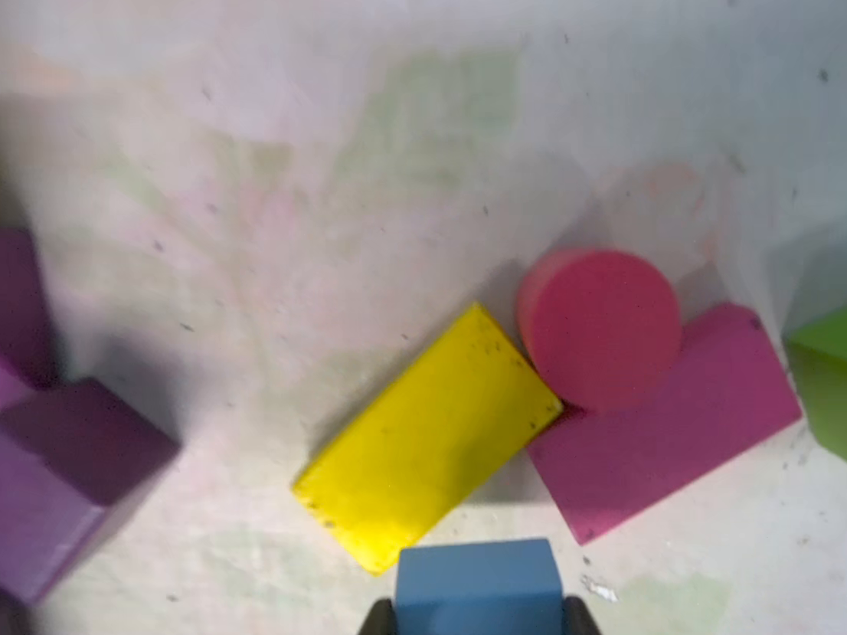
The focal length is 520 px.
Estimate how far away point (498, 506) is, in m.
0.14
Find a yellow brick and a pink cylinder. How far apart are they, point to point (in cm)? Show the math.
Yellow brick: at (423, 435), depth: about 11.8 cm
Pink cylinder: at (600, 328), depth: about 10.1 cm
Difference in the image plane: about 4.2 cm
Depth difference = 11.8 - 10.1 = 1.7 cm
Distance = sqrt(difference in the image plane^2 + depth difference^2) = sqrt(4.2^2 + 1.7^2) = 4.5 cm
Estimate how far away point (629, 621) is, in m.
0.14
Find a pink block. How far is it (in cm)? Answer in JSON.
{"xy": [672, 427], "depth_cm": 11.8}
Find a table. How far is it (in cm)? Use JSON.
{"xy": [841, 48], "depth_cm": 12.2}
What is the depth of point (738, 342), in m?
0.12
